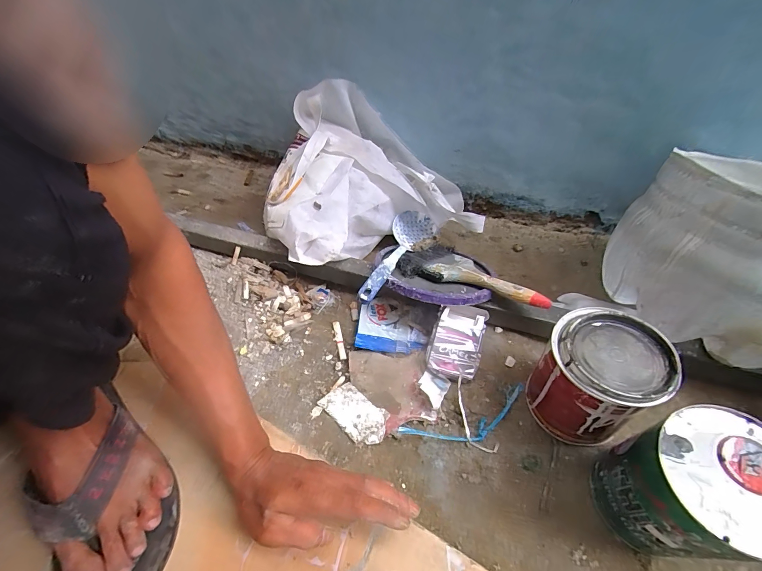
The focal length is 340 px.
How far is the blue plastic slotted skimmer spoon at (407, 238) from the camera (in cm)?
52.4
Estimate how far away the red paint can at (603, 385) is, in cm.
37.5
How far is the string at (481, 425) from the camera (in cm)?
41.0
